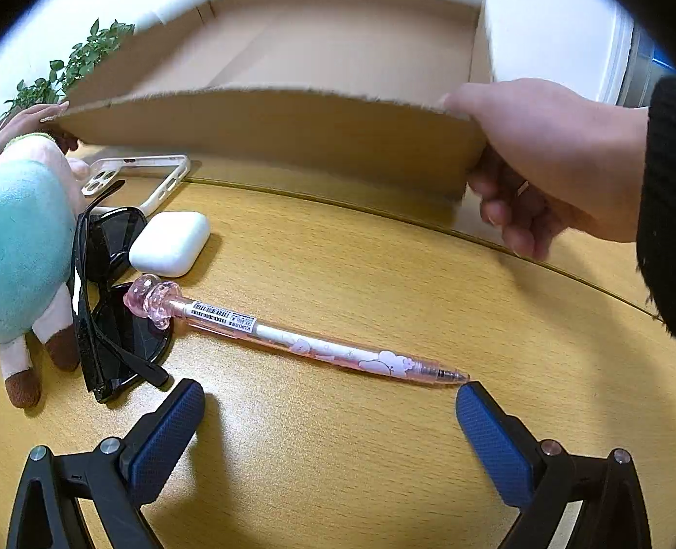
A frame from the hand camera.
The black sunglasses located at column 108, row 298 and pixel column 456, row 429 differ in depth, and the closer of them is pixel column 456, row 429.
Ranking the white earbud case located at column 170, row 245 and pixel column 381, row 188 by depth, the farther comes out as pixel column 381, row 188.
Along the camera's viewing axis, pixel column 383, row 284 is 15.2 centimeters out.
